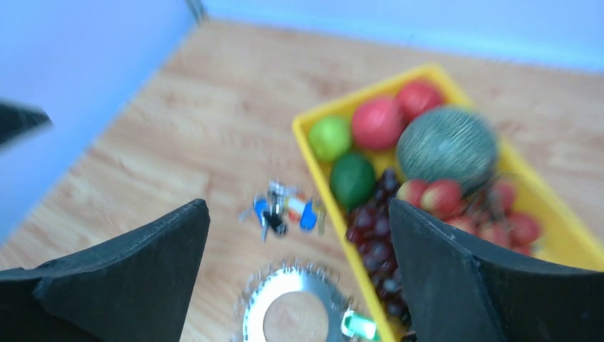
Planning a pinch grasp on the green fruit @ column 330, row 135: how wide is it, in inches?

2.5 in

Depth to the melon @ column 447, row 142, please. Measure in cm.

34.5 cm

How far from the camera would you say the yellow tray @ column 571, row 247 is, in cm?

33.5 cm

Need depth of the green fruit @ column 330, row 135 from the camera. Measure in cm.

44.7 cm

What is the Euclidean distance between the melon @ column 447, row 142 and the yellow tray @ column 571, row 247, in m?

0.178 m

